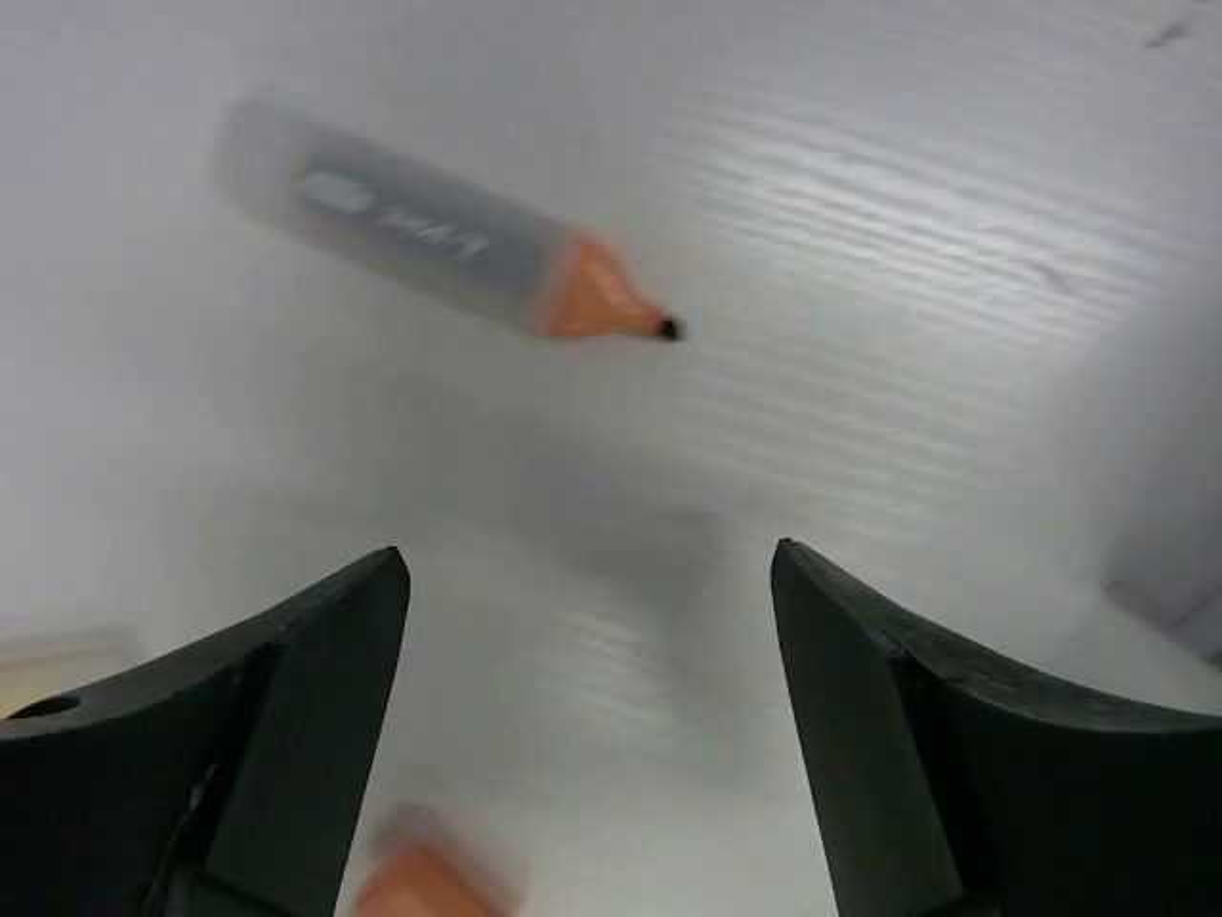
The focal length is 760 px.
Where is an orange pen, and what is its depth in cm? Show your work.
Pixel: (384, 209)
Edges: (230, 145), (680, 335)
Size in pixels = √((680 − 230)² + (335 − 145)²) = 488 px
True size ≈ 10.8 cm
Distance from the camera = focal length × true size ÷ size in pixels = 760 × 10.8 ÷ 488 = 16.8 cm
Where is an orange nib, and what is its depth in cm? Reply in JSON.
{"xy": [417, 883], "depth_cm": 18.7}
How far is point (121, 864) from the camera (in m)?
0.065
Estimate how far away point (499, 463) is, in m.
0.177
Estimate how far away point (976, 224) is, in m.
0.161
